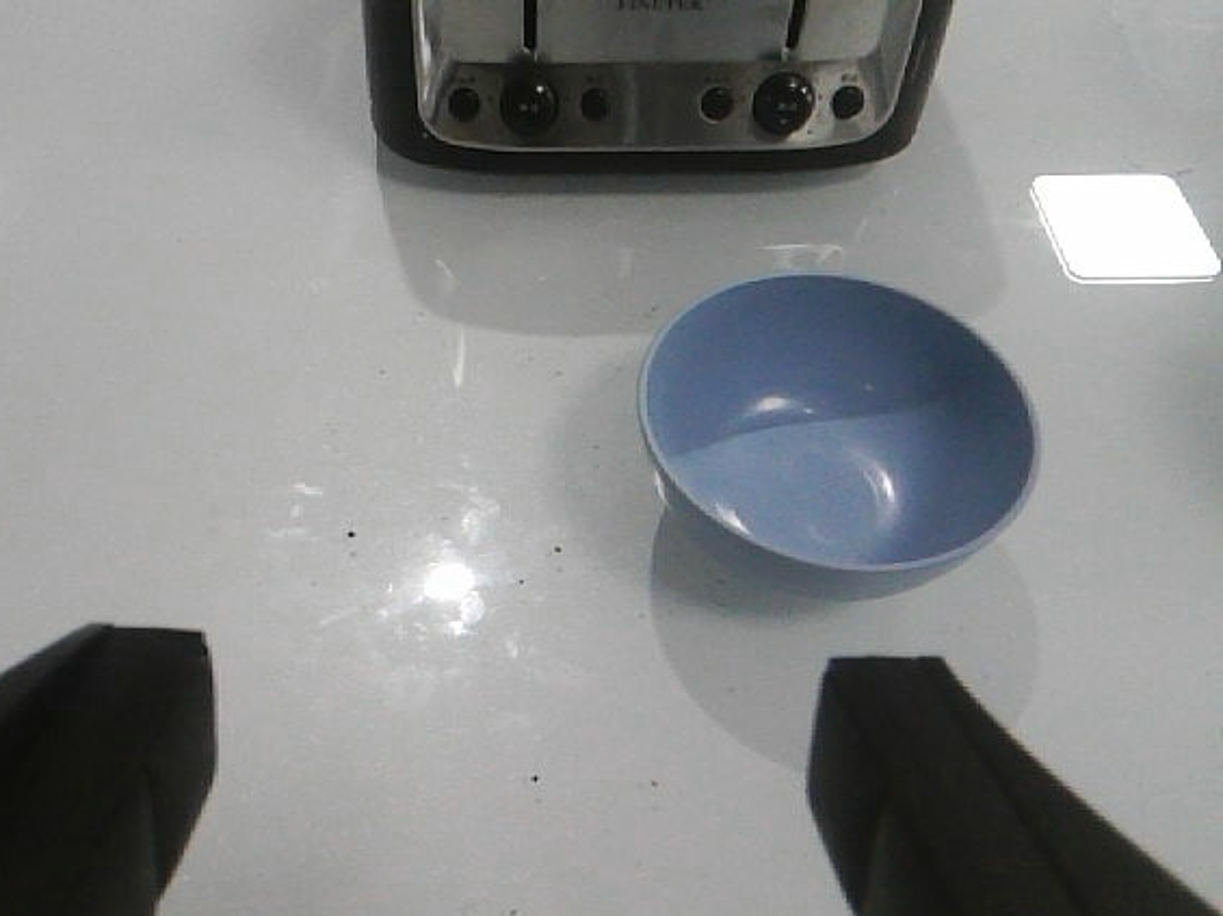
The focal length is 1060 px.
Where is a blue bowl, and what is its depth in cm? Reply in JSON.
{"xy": [840, 438], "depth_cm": 42.2}
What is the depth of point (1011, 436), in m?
0.368
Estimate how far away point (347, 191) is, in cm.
52.8
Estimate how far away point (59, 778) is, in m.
0.084
